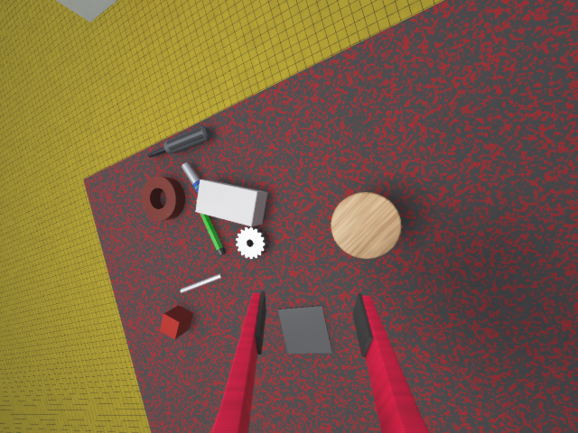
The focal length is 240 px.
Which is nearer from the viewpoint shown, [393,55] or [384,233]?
[384,233]

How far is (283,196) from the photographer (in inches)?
12.38

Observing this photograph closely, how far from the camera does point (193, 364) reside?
382 millimetres

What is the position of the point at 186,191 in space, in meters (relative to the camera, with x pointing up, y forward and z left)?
(0.038, 0.363, 0.156)

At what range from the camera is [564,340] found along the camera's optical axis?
234mm

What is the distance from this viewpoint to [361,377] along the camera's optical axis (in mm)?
299

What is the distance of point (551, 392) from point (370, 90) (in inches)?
14.42

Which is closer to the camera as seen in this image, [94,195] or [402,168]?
[402,168]

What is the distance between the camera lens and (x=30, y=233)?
197.2 cm

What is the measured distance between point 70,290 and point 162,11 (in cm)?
208.7

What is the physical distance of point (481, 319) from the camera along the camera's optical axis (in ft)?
0.833

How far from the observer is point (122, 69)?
1.538m

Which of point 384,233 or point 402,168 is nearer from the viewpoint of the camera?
point 384,233

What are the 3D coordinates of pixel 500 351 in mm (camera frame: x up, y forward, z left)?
(-142, 251, -223)

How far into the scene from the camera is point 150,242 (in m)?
0.393

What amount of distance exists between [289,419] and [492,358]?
10.52 inches

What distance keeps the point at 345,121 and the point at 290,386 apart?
0.360m
